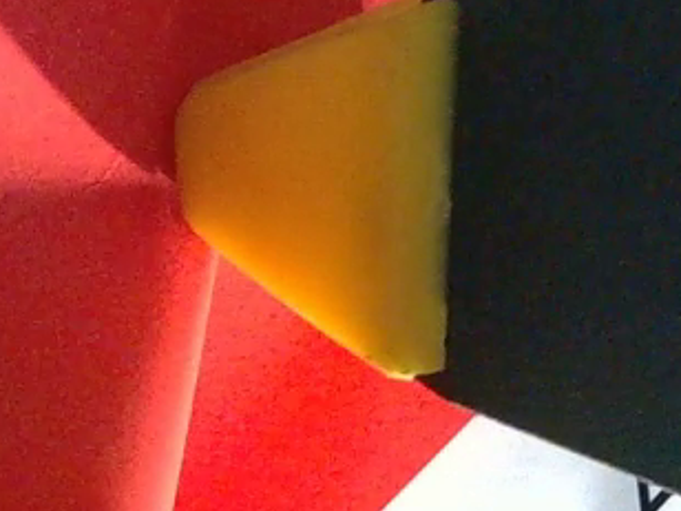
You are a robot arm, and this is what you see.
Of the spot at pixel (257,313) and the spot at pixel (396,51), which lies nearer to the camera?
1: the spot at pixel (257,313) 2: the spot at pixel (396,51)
2
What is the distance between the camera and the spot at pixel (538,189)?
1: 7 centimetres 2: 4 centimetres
1
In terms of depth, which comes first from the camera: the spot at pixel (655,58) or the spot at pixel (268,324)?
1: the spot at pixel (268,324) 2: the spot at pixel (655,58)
2
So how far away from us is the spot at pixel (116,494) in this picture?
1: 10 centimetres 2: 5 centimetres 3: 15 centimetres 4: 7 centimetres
1
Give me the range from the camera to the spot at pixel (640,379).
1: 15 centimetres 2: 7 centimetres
2
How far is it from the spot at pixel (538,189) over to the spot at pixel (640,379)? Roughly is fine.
2 centimetres
